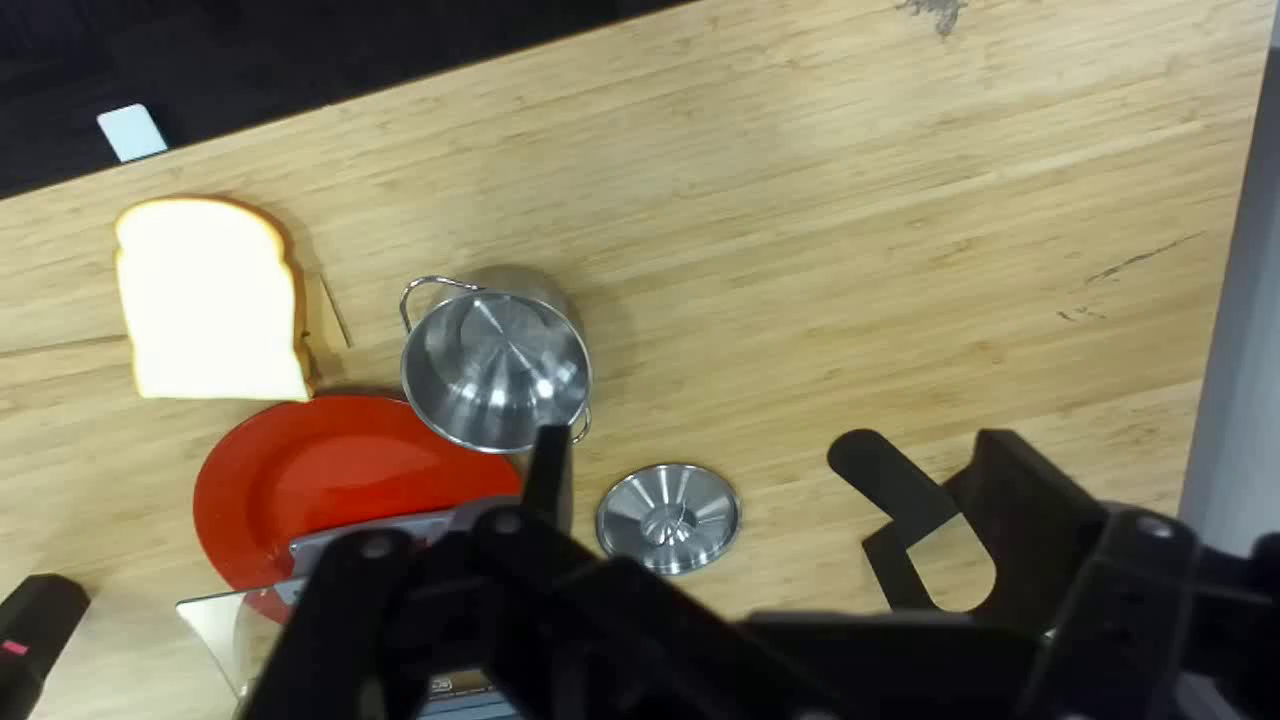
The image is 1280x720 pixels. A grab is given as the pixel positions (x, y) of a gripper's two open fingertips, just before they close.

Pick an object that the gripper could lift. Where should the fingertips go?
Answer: [[535, 338], [622, 355]]

